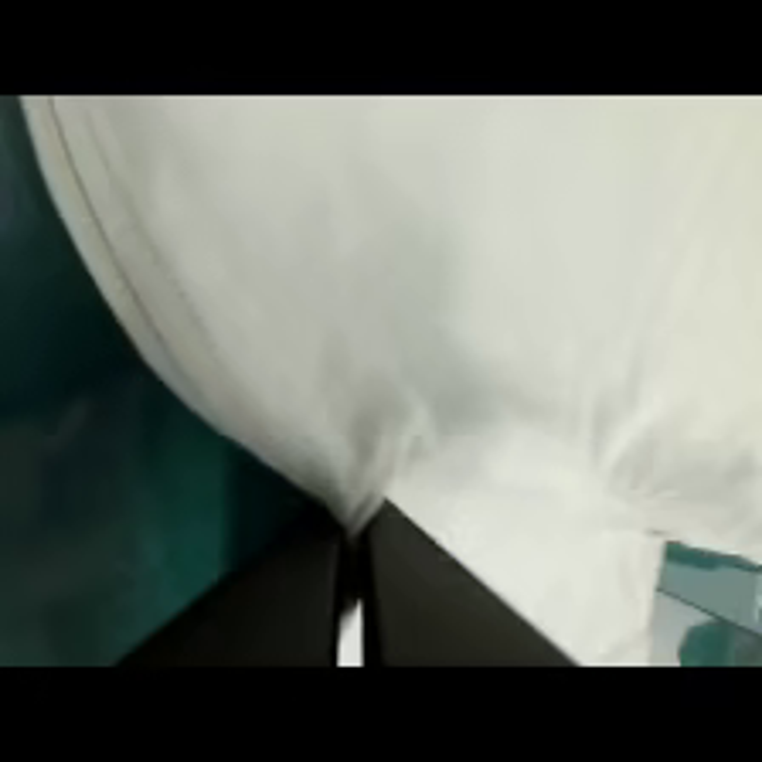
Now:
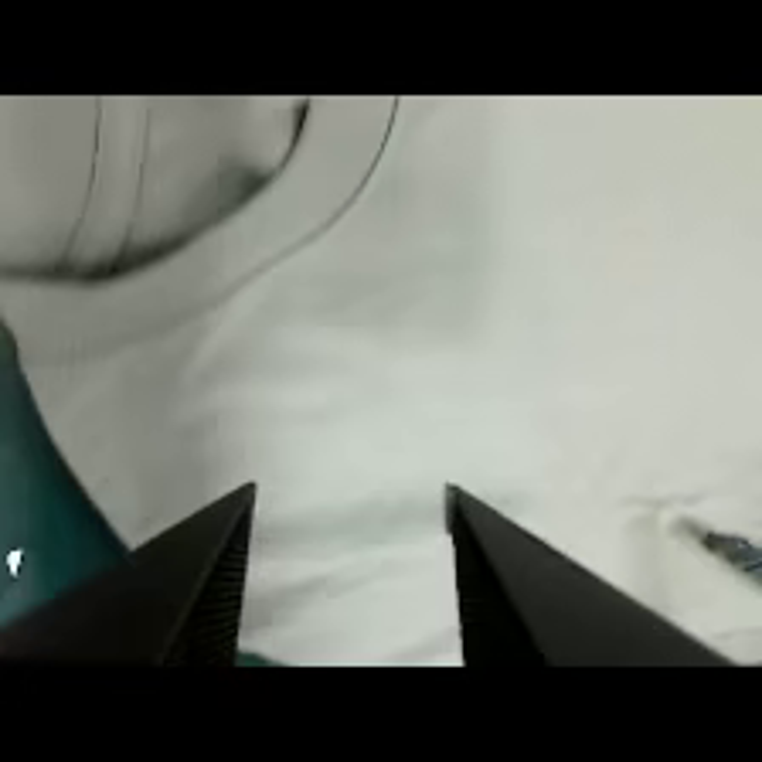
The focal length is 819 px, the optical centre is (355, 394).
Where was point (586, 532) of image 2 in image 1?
out of view
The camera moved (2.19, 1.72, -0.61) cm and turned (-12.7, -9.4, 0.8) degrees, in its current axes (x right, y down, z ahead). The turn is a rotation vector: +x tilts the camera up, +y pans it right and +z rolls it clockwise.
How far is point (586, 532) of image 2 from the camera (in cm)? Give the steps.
Same point in image 1: out of view, so can't triangulate
Depth by eye ≈ 37.1 cm
